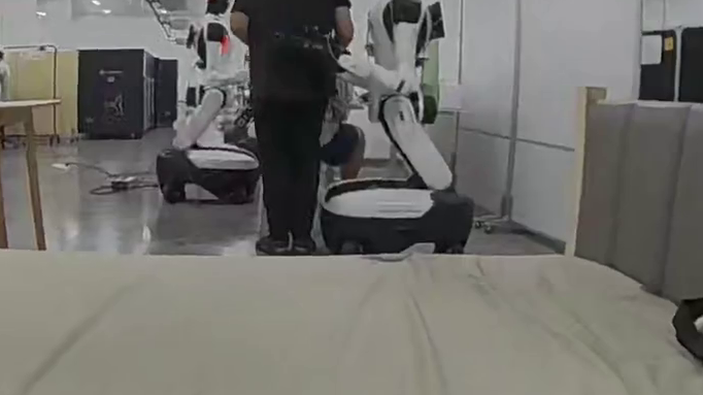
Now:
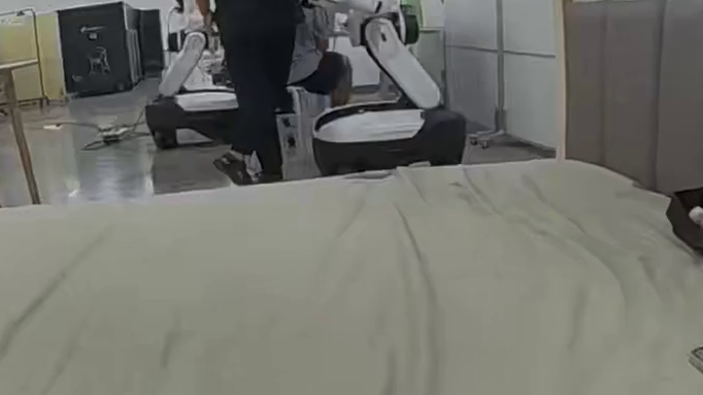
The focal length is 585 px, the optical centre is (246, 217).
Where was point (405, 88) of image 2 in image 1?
[417, 167]
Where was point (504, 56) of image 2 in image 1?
[516, 143]
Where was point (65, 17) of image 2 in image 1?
[85, 57]
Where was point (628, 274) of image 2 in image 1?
[633, 377]
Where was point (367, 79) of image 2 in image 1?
[377, 153]
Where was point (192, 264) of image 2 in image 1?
[213, 331]
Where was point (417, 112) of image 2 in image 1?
[427, 193]
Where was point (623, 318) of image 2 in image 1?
out of view
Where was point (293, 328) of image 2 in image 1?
out of view
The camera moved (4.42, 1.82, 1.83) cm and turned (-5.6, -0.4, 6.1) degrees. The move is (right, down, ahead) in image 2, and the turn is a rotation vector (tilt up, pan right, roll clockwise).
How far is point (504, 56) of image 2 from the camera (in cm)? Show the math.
Same point in image 1: (516, 143)
Lens distortion: too large to triangulate
Depth: about 316.4 cm
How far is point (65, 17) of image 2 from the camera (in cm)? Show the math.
Same point in image 1: (85, 57)
Lens distortion: too large to triangulate
Depth: about 713.1 cm
